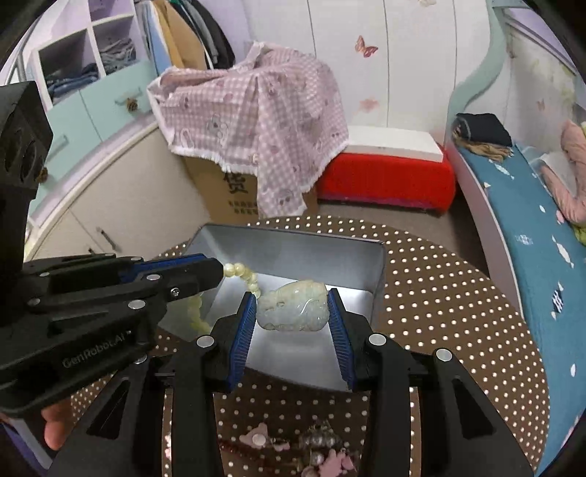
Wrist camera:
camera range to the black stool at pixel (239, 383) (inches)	not in frame
the carved jade pendant depth estimate (inches)	4.5
pixel of the pink checked cloth	(256, 121)
